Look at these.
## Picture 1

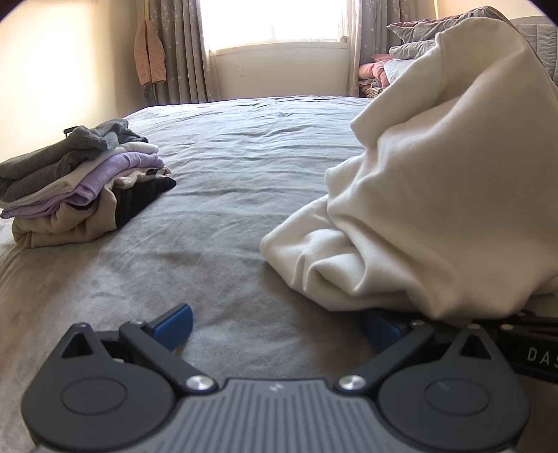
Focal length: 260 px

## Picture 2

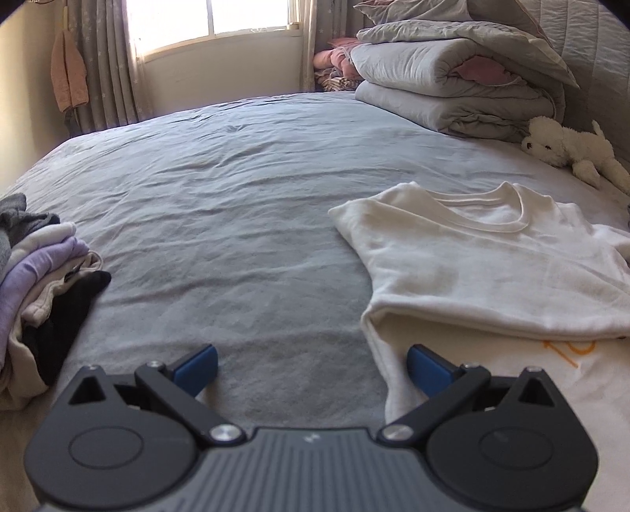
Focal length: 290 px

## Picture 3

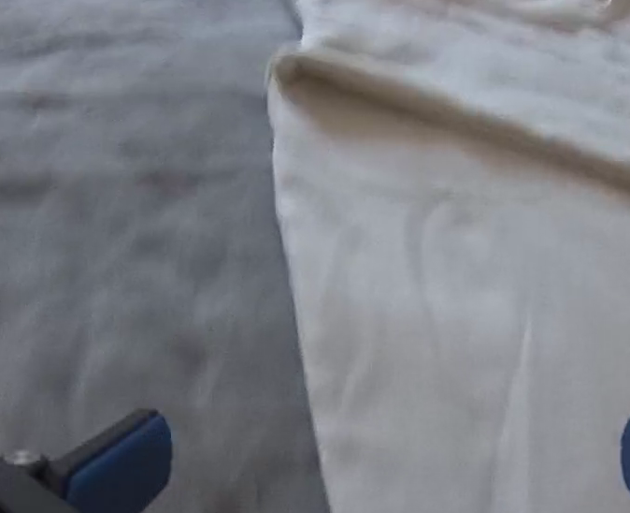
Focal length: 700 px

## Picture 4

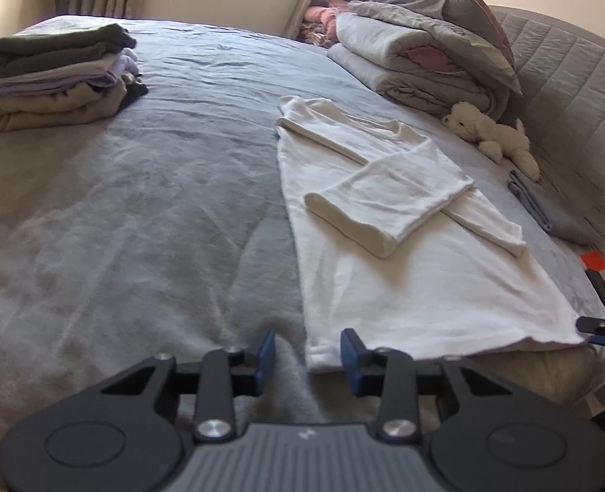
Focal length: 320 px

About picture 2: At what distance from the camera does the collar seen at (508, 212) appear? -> 0.27 metres.
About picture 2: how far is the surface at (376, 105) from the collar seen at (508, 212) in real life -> 0.75 metres.
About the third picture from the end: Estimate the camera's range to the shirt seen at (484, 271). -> 0.20 metres.
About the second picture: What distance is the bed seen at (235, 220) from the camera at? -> 0.27 metres.
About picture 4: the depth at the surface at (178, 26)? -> 1.09 metres.
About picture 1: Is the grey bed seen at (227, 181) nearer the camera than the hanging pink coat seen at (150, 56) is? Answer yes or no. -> Yes.
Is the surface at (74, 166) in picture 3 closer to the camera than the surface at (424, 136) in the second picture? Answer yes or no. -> Yes.
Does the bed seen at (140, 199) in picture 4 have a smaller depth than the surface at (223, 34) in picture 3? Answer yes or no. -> Yes.
